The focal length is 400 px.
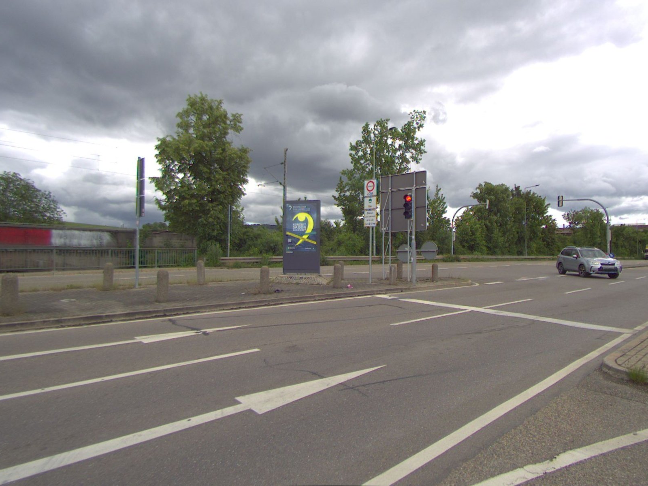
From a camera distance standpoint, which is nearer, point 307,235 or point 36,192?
point 307,235

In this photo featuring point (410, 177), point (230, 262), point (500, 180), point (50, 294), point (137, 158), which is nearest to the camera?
point (50, 294)

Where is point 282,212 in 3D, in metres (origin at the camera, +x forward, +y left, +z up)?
(15.00, 1.53, 1.10)

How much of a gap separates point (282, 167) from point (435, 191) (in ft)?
65.8

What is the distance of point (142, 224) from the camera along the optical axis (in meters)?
27.3

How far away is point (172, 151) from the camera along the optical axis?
23231 mm

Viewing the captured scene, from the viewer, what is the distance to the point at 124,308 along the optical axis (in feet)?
26.5

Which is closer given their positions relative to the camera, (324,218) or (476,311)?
(476,311)

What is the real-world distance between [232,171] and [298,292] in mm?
18091

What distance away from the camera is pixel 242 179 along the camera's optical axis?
2600cm

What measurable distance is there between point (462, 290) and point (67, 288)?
1165 centimetres

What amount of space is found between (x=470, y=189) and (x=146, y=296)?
51322 mm

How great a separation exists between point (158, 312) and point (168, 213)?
1764 centimetres

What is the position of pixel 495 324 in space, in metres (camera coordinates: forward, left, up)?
(7.57, -3.31, -1.50)

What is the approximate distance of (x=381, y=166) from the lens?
37072 millimetres

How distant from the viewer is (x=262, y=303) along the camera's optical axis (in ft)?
32.2

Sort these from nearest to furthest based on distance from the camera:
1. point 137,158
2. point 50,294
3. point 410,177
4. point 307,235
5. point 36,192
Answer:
point 50,294
point 137,158
point 307,235
point 410,177
point 36,192

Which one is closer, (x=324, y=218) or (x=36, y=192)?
(x=36, y=192)

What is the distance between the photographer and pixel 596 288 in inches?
578

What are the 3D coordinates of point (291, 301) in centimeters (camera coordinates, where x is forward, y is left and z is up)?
(1014, 81, -143)

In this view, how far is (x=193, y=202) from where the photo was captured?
2561 centimetres

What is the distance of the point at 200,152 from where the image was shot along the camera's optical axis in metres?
25.8

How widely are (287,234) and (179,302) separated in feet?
21.6
